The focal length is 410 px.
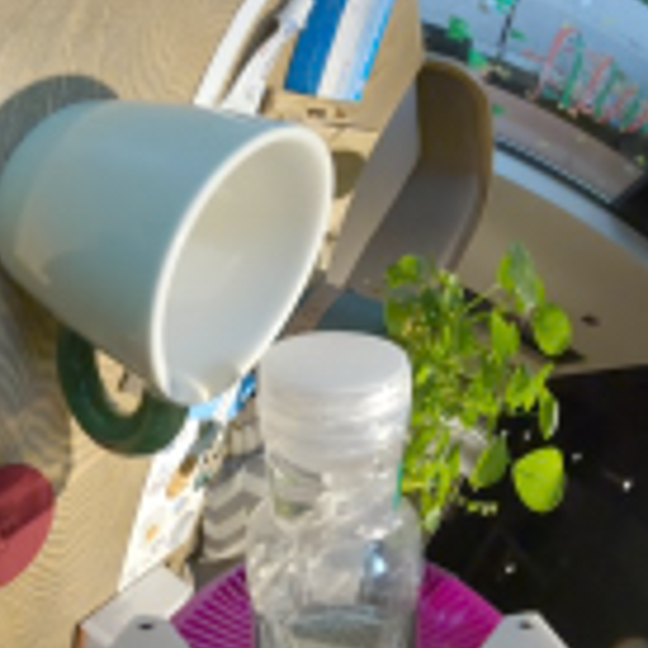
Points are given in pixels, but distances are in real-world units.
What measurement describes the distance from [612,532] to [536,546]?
3.831 ft

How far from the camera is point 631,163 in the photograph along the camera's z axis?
3.455 feet

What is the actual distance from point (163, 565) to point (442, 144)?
1.310 metres

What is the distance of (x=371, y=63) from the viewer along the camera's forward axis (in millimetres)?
260

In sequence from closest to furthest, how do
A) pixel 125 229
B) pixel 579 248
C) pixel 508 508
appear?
pixel 125 229 → pixel 579 248 → pixel 508 508

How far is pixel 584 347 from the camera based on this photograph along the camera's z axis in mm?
3019

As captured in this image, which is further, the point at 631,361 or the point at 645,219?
the point at 631,361

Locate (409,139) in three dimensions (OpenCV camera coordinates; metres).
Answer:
(0.245, -0.565, 1.139)

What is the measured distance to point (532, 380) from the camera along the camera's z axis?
27.1 centimetres

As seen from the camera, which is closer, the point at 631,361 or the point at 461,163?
the point at 461,163

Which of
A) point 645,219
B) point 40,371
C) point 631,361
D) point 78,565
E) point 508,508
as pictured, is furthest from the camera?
point 508,508

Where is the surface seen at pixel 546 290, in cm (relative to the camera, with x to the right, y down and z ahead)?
(141.7, -26.7, 239.7)

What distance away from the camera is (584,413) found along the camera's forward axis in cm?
334.8

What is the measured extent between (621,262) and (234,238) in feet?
6.314

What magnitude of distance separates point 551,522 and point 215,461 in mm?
4062

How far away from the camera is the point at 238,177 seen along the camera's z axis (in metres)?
0.135

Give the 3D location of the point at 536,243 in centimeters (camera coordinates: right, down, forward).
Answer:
(105.9, -45.0, 187.8)

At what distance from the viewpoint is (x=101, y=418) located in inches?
5.39

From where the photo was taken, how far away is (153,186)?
7.9 cm

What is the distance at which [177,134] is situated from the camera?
0.085 metres

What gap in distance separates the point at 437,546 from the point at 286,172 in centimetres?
630.2

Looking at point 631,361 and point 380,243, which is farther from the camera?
point 631,361

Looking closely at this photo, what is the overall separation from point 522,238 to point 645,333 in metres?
1.048
